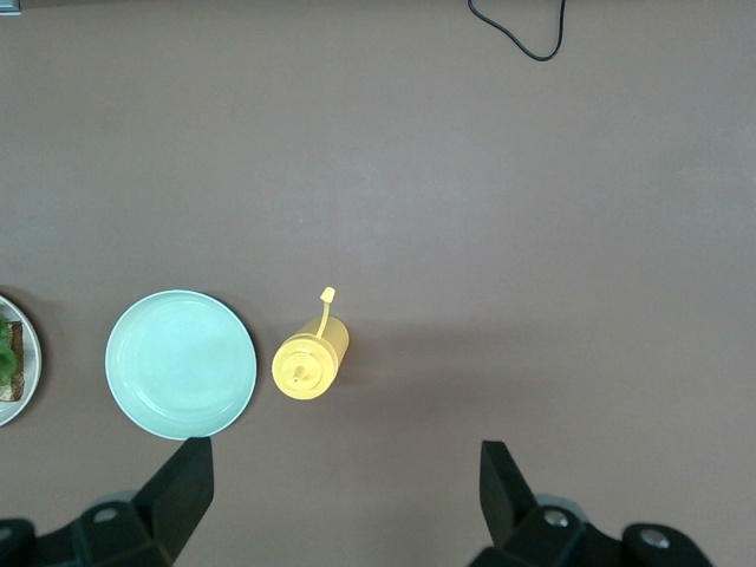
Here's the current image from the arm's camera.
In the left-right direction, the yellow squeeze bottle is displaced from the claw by 0.055 m left.
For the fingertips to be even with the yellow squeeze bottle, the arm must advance 0.271 m.
